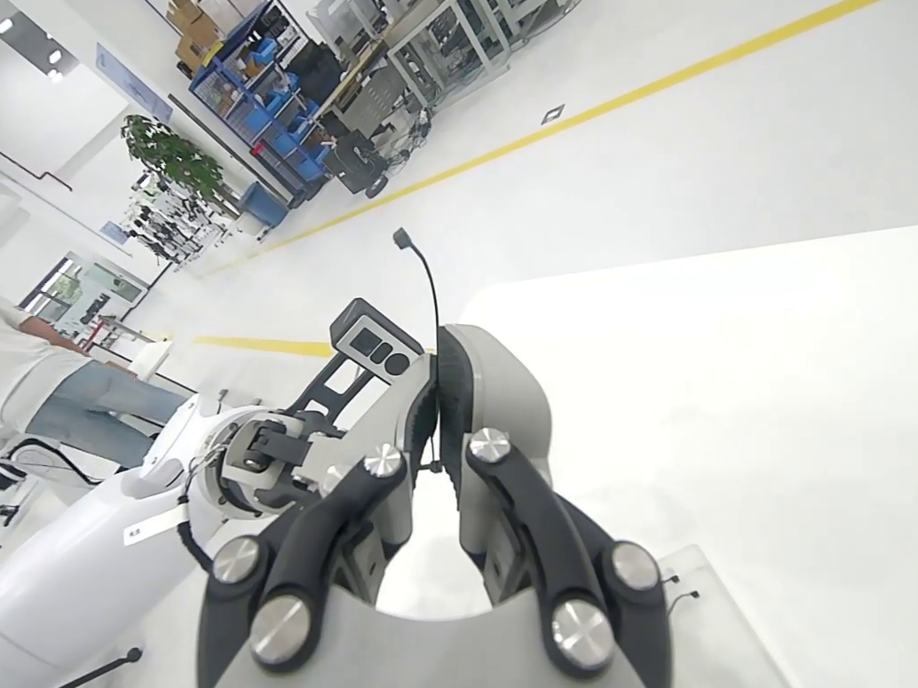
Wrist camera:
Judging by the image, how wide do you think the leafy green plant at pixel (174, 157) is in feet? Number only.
1.8
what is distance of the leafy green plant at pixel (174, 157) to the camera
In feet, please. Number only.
15.6
